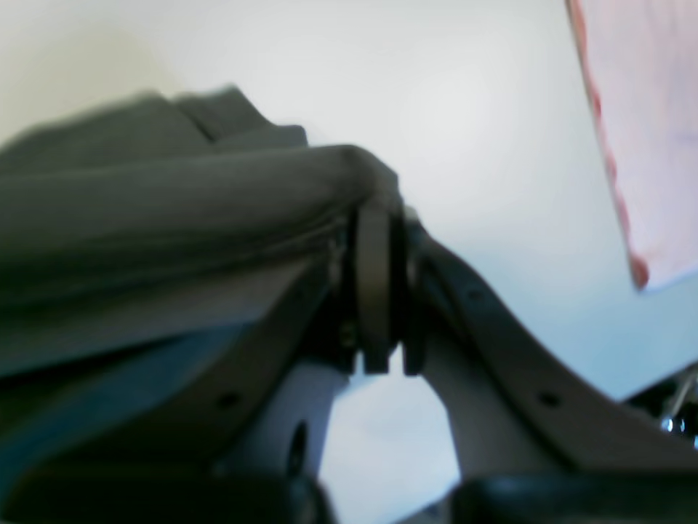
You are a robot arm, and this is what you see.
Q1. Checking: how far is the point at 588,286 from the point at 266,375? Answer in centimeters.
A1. 32.6 cm.

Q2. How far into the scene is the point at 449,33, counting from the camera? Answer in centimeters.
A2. 30.7 cm.

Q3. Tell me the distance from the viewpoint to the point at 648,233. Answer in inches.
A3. 13.4 in.

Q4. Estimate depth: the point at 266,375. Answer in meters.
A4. 0.065 m.

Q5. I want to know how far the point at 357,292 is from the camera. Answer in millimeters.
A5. 97 mm.

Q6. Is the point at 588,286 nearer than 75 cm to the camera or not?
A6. Yes.

